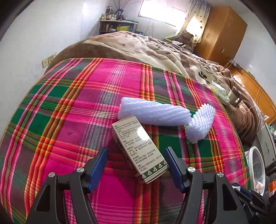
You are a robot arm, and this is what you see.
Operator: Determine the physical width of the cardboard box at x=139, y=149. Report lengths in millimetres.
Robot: 31mm, roughly.
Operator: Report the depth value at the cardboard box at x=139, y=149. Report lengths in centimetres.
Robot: 10.2cm.
